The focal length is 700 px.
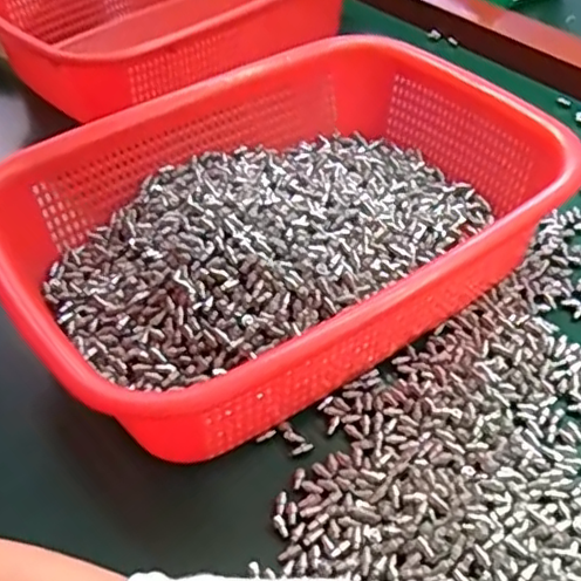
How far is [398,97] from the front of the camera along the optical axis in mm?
468

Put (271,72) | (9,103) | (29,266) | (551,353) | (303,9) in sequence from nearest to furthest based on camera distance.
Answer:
(551,353) < (29,266) < (271,72) < (303,9) < (9,103)

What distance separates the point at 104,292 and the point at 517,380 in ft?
0.717

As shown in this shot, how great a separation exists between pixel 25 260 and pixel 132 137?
3.66 inches

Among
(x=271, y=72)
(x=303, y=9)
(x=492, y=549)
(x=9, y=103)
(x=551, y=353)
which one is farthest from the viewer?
(x=9, y=103)

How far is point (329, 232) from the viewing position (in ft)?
1.239

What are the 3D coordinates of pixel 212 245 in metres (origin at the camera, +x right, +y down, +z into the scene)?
(-0.040, -0.023, 0.359)

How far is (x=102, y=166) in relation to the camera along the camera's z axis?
0.405 m

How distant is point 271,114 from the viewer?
1.511 ft

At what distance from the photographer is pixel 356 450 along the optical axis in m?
0.320

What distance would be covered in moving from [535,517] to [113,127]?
0.300 meters

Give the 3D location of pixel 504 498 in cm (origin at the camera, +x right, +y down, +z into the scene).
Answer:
(9.0, 8.7, 29.1)

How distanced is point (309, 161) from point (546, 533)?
0.873 feet

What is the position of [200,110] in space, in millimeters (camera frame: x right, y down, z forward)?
(-55, -110, 431)

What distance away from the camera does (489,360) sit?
0.345 metres

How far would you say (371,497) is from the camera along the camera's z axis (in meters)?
0.302

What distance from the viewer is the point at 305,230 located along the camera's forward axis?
371mm

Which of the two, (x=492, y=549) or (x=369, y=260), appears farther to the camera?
(x=369, y=260)

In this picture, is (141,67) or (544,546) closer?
(544,546)

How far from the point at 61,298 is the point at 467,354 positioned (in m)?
0.220

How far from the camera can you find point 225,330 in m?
0.341

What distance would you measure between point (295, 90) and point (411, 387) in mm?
222

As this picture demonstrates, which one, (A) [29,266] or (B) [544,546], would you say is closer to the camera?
(B) [544,546]
